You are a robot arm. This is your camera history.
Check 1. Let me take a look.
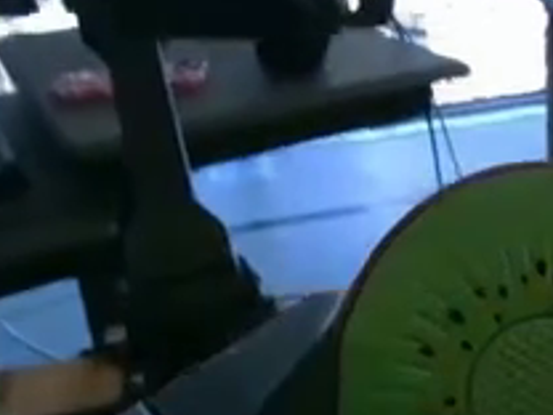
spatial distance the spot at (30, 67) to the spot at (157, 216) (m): 0.7
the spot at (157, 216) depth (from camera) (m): 0.6
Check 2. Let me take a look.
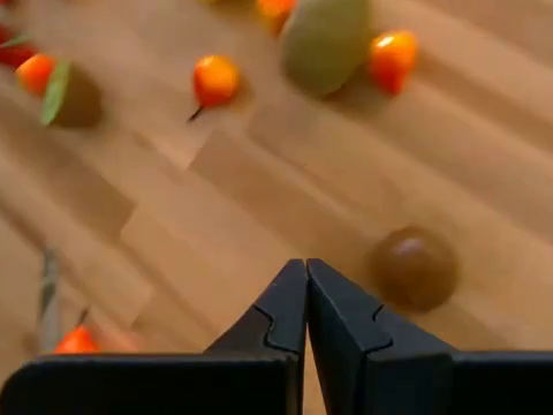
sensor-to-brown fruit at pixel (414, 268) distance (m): 0.2
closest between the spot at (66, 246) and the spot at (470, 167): spot at (470, 167)
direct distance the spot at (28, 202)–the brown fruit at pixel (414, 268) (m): 0.3
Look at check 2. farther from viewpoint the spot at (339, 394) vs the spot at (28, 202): spot at (28, 202)
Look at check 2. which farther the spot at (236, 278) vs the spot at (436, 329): spot at (236, 278)
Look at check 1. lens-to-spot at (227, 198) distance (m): 3.3
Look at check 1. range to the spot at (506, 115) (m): 3.6
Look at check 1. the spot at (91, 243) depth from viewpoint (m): 0.9
